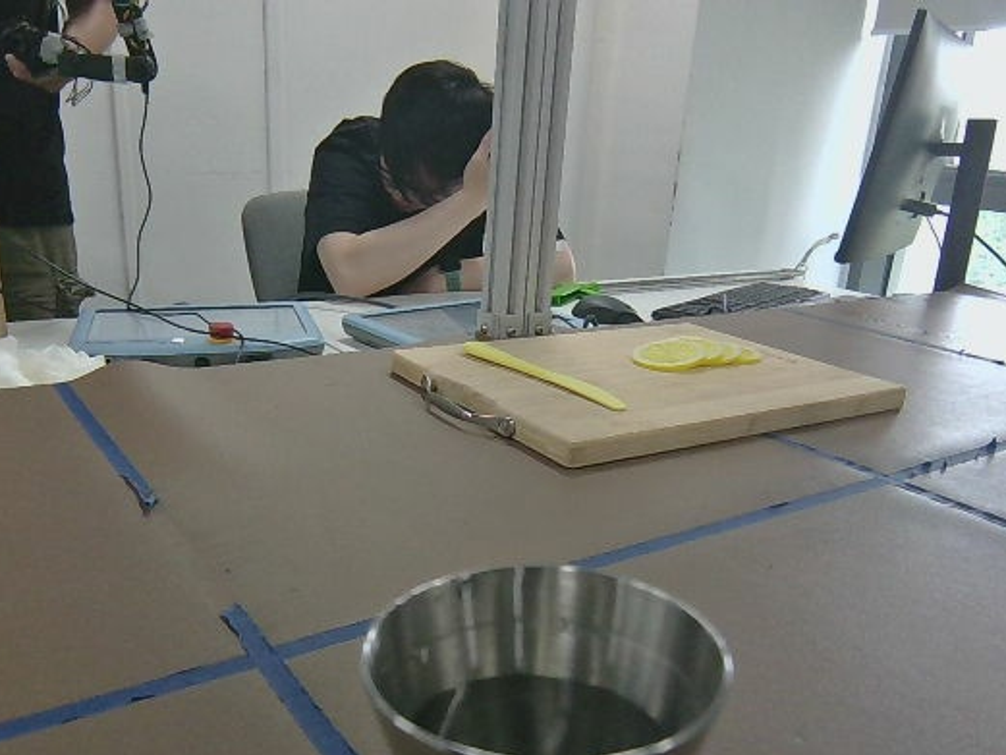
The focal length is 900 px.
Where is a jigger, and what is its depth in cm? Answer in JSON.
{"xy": [547, 696], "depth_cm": 20.9}
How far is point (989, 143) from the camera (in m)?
1.296
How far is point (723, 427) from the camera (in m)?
0.595
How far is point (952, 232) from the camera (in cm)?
134.7
